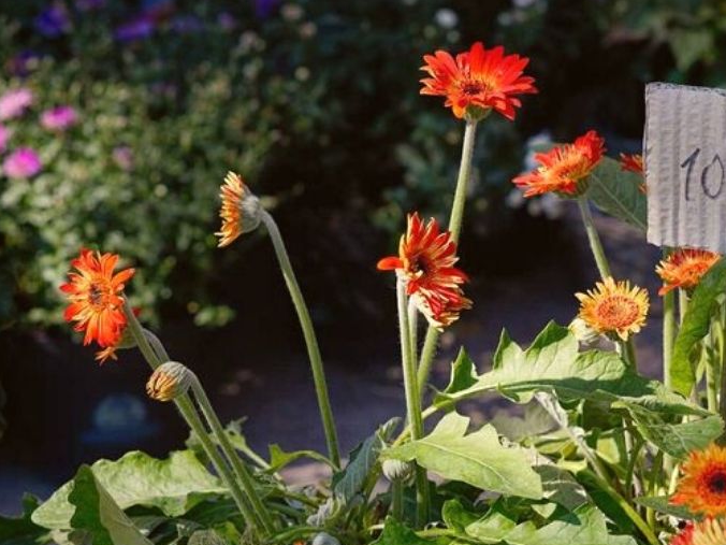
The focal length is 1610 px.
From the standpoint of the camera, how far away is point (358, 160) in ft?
11.4

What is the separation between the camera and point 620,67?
388 cm

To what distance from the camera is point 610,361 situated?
1257mm

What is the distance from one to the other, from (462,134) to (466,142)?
2.03 metres

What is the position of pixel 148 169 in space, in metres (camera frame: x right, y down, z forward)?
(-0.38, -0.18, 2.91)

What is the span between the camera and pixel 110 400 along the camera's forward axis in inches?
113

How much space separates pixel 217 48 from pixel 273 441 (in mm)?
879

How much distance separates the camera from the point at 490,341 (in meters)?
3.44

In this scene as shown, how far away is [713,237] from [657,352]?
208cm

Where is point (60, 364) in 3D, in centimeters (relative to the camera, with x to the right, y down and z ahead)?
(-53, 16, 283)

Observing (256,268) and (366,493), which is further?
(256,268)

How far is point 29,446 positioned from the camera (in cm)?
294

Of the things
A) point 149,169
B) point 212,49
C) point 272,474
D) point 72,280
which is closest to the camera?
point 72,280

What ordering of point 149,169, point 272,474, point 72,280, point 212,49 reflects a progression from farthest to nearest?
point 212,49 → point 149,169 → point 272,474 → point 72,280

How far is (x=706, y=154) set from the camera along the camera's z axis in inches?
49.4

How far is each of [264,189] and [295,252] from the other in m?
0.16

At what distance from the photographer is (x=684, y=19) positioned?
3752mm

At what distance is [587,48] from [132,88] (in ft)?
3.86

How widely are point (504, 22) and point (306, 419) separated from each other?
104cm

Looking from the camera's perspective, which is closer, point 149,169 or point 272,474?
point 272,474

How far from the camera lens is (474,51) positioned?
1.32 meters

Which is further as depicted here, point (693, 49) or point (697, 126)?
point (693, 49)

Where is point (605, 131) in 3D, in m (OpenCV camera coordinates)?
(0.58, -0.34, 3.86)
